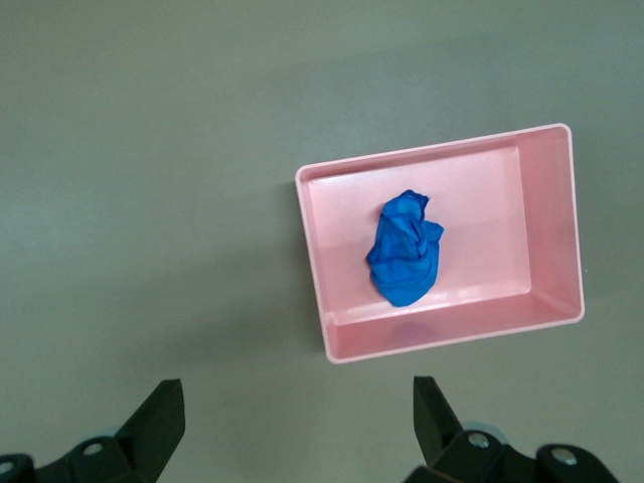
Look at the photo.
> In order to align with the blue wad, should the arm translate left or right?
Right, that's it.
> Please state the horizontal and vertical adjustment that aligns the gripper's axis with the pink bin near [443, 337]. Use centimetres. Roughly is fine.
The gripper should go 16 centimeters right and 10 centimeters down.
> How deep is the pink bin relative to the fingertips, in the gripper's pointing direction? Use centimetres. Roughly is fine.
32 centimeters from the fingertips.
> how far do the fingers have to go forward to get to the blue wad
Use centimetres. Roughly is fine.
37 centimeters forward.
